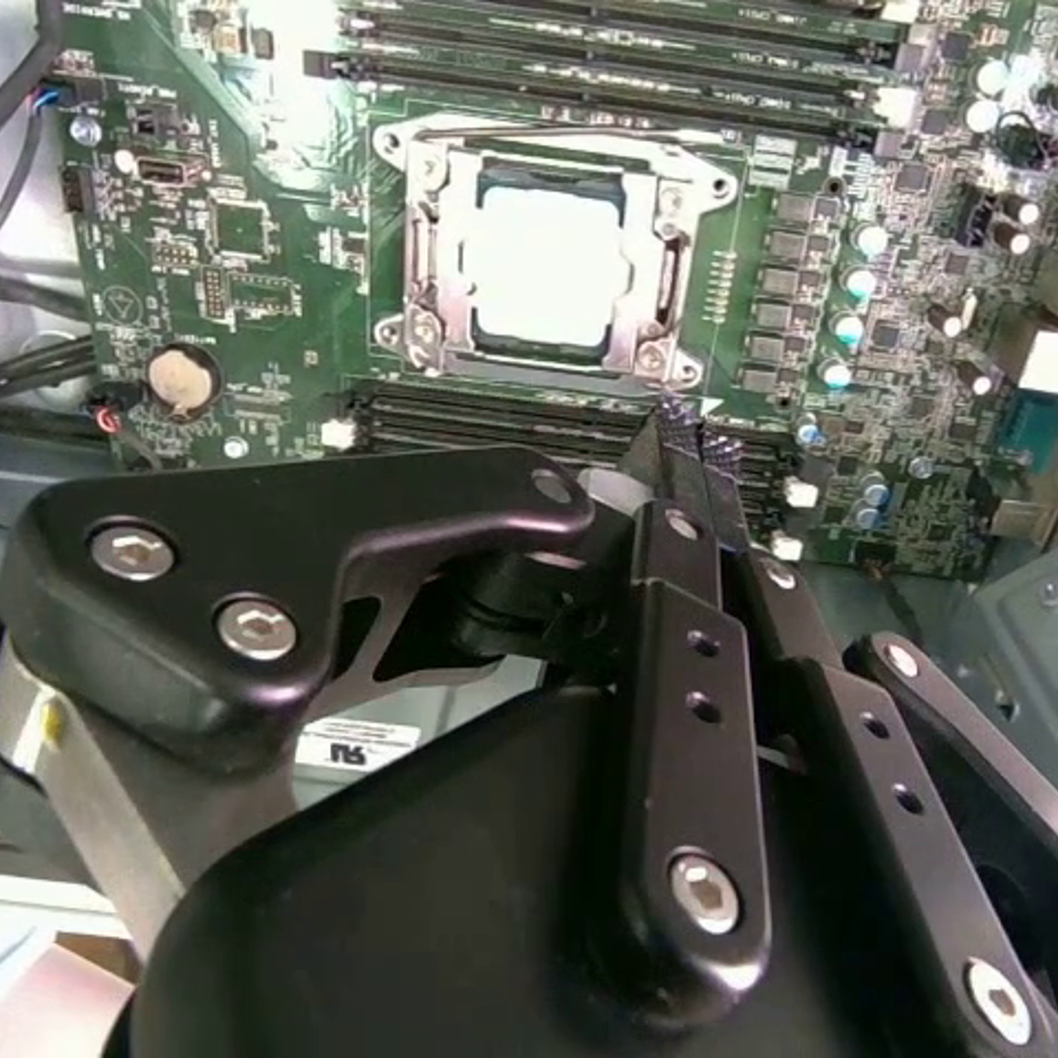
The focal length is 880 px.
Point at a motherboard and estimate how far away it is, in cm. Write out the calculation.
Position in the image: (375, 225)
Endpoints: (87, 289), (1034, 289)
Apparent size = 1034 - 87 = 947 px
Physical size ≈ 28.9 cm
Distance from the camera = focal length * physical size / apparent size = 880 * 28.9 / 947 = 26.9 cm
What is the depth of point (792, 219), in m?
0.246
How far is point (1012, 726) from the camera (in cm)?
22.1
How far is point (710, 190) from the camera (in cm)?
24.7
